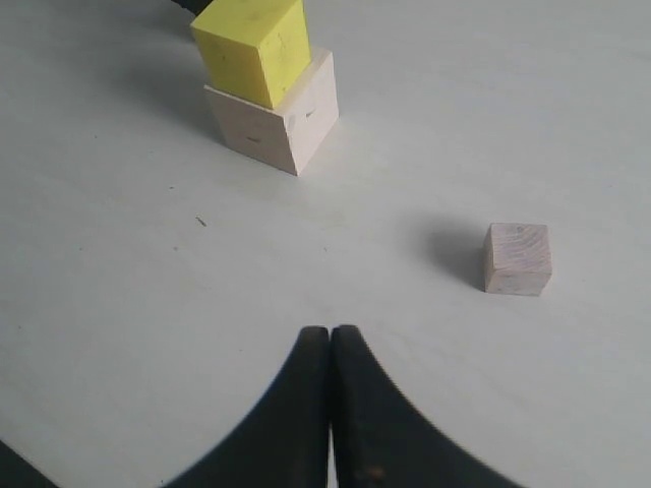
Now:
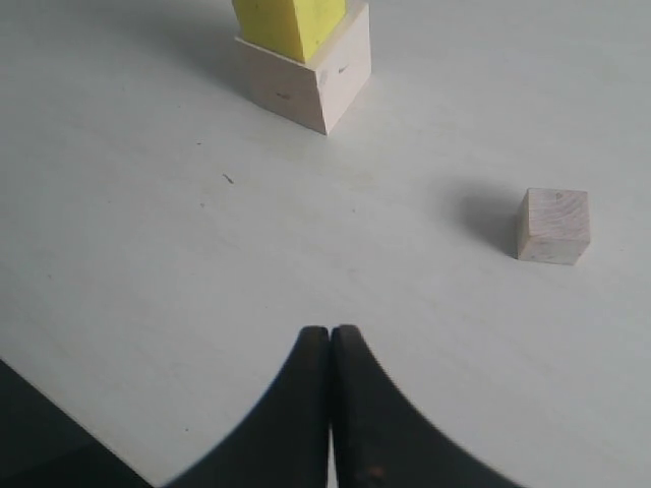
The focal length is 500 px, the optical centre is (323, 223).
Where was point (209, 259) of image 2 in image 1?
[182, 303]
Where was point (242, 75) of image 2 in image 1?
[214, 120]
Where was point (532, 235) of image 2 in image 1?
[497, 268]
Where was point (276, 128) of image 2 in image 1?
[248, 171]
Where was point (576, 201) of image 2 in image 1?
[536, 235]
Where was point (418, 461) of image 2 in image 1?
on the gripper
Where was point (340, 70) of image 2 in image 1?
[307, 114]
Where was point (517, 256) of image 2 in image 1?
[485, 289]
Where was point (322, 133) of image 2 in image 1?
[293, 174]
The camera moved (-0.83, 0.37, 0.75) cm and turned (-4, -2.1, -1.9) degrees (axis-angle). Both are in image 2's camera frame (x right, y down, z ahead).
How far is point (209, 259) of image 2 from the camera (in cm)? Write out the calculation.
In image 1: (182, 303)
Lens distortion: small
Without the rotation = (182, 303) rotated by (4, 2.1, 1.9) degrees = (201, 263)
Disparity in x = 201 - 209 = -8 px, too small to triangulate
Depth ≈ 40.9 cm
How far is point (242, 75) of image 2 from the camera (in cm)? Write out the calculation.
In image 1: (214, 120)
Lens distortion: small
Without the rotation = (214, 120) rotated by (4, 2.1, 1.9) degrees = (235, 81)
Disparity in x = 235 - 242 = -7 px, too small to triangulate
Depth ≈ 49.8 cm
